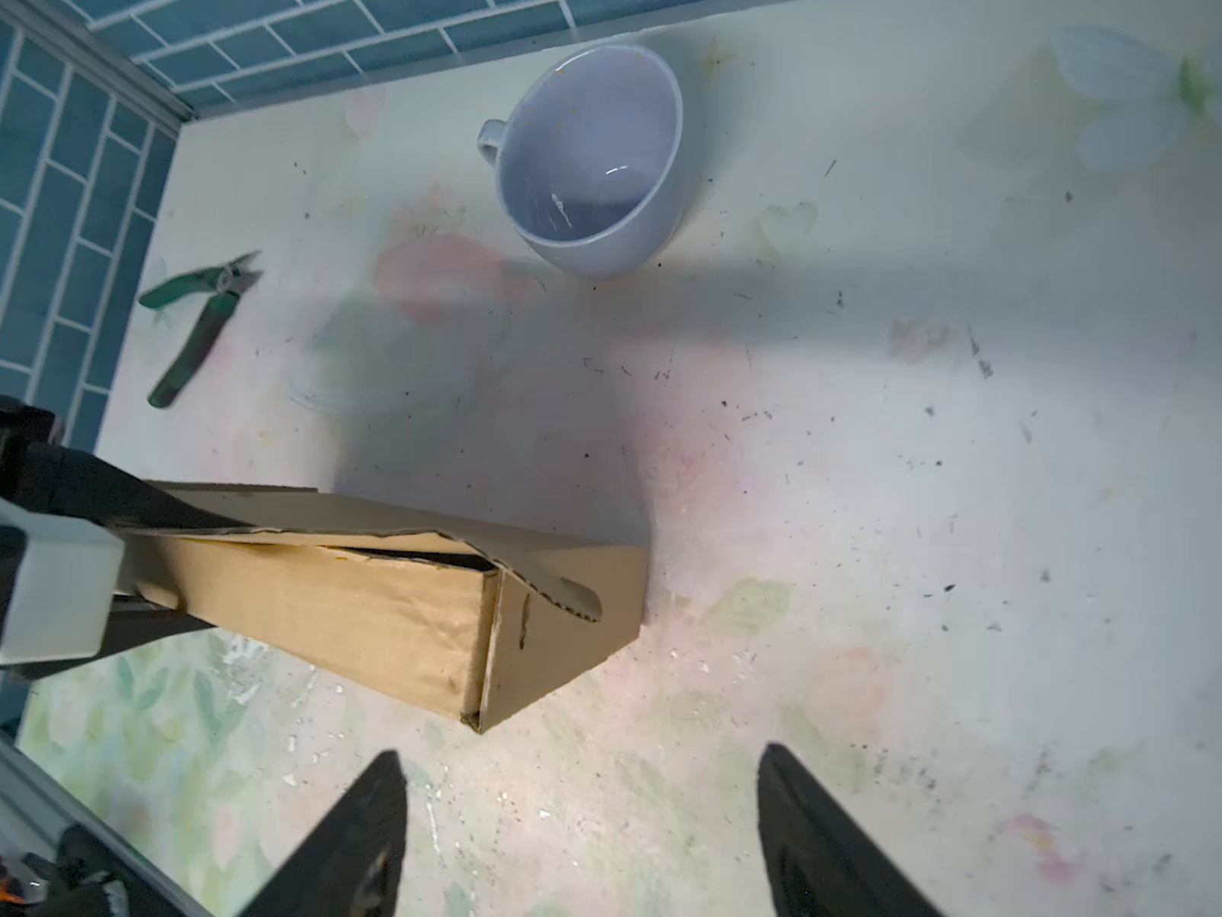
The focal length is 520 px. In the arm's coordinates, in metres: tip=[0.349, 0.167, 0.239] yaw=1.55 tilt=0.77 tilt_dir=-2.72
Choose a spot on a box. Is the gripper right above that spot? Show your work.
Box: at (457, 613)
Where the gripper would land: (722, 651)
Offset right in the picture ≈ -0.057 m
Offset up in the picture ≈ 0.024 m
Picture right, in the arm's axes = (cos(yaw), sin(yaw)) = (cos(1.55), sin(1.55)) = (0.021, 1.000)
Picture up, in the arm's axes = (-sin(yaw), cos(yaw)) = (-1.000, 0.021)
Move = offset right × picture right + offset up × picture up = -0.057 × (0.021, 1.000) + 0.024 × (-1.000, 0.021) = (-0.025, -0.056) m
Target = tip + move = (0.349, 0.167) + (-0.025, -0.056) = (0.324, 0.111) m
Length of the move = √((-0.025)² + (-0.056)²) = 0.061 m
Lined up (within 0.02 m)? 0.061 ≥ 0.02, so no
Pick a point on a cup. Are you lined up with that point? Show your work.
Cup: at (584, 150)
Where the gripper would land: (722, 651)
Offset right in the picture ≈ -0.070 m
Offset up in the picture ≈ 0.307 m
Picture right, in the arm's axes = (cos(yaw), sin(yaw)) = (cos(1.55), sin(1.55)) = (0.021, 1.000)
Picture up, in the arm's axes = (-sin(yaw), cos(yaw)) = (-1.000, 0.021)
Move = offset right × picture right + offset up × picture up = -0.070 × (0.021, 1.000) + 0.307 × (-1.000, 0.021) = (-0.308, -0.064) m
Target = tip + move = (0.349, 0.167) + (-0.308, -0.064) = (0.041, 0.103) m
Length of the move = √((-0.308)² + (-0.064)²) = 0.315 m
Lined up (within 0.02 m)? 0.315 ≥ 0.02, so no
